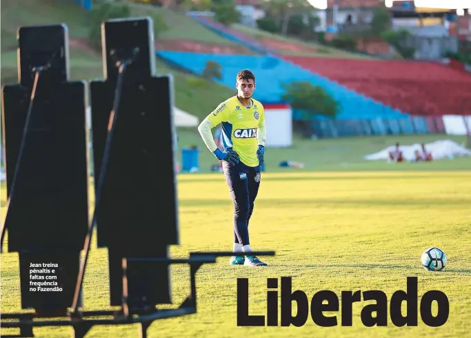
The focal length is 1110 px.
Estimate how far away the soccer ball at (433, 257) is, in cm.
1103.1
